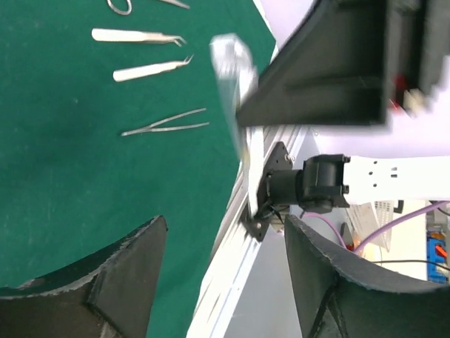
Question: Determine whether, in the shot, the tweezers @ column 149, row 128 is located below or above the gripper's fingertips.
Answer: above

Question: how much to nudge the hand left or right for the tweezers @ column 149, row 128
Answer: 9.4 cm left

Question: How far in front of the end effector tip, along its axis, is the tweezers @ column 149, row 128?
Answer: roughly 17.1 cm

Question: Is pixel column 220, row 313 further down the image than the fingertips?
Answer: yes

